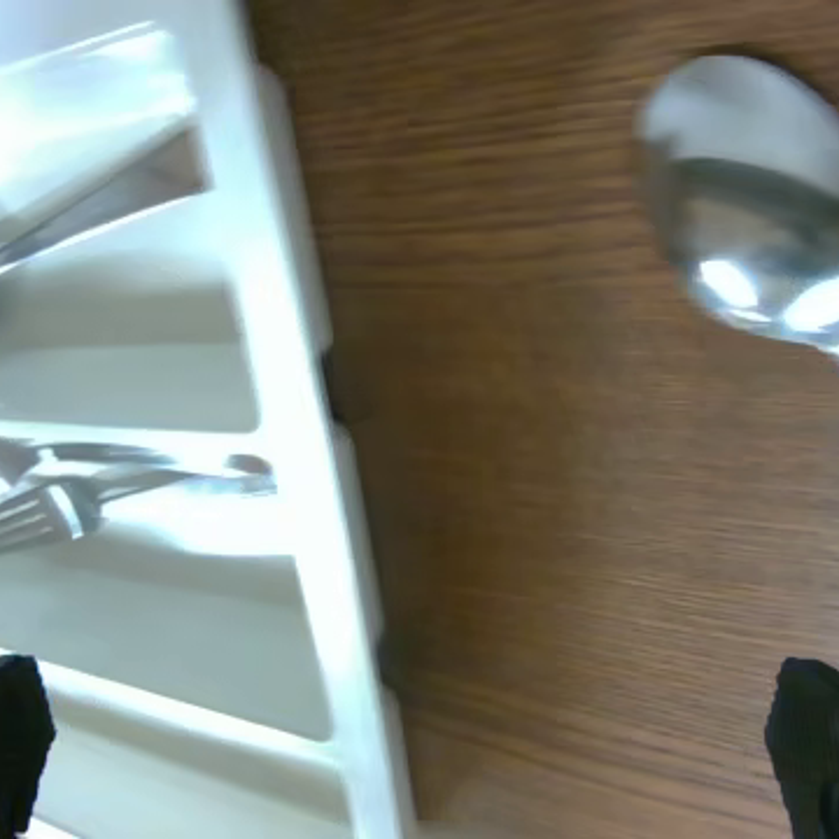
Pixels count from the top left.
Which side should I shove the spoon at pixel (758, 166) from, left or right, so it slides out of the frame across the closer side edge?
left
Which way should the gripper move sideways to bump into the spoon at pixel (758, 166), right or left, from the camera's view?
right
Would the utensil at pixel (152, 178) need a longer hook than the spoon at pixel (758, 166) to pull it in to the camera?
yes
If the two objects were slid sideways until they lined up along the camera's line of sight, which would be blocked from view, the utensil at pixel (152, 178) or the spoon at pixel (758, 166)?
the utensil
